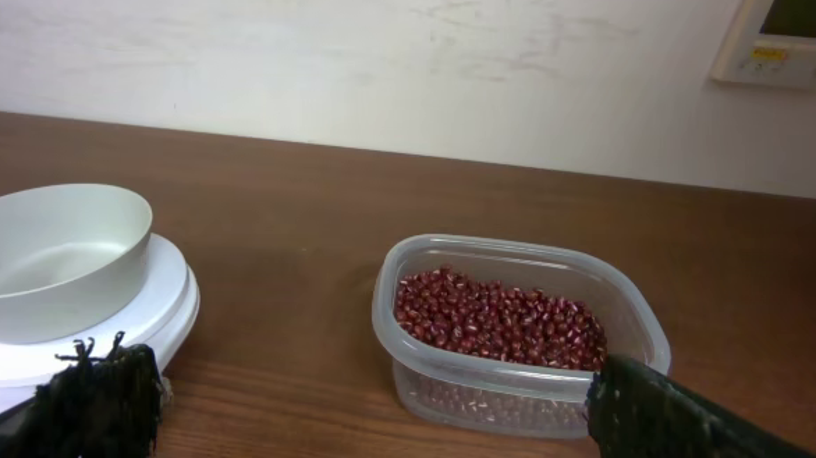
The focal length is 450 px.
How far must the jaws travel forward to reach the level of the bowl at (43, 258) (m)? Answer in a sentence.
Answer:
The forward distance from the fingertips along the gripper's pointing direction to the bowl at (43, 258) is 0.193 m.
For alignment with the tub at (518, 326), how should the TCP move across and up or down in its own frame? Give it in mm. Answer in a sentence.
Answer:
To line the gripper up with the tub at (518, 326) in its own frame, it should move 86 mm to the right and 116 mm down.
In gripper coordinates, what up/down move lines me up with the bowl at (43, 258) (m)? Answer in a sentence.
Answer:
The gripper's vertical error to the bowl at (43, 258), expressed in its own frame, is 0.089 m down.
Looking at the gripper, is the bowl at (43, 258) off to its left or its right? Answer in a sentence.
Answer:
With the gripper as reference, the bowl at (43, 258) sits to the left.
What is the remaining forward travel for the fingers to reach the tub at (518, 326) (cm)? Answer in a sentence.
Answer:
The gripper's remaining advance to be level with the tub at (518, 326) is 15.7 cm.
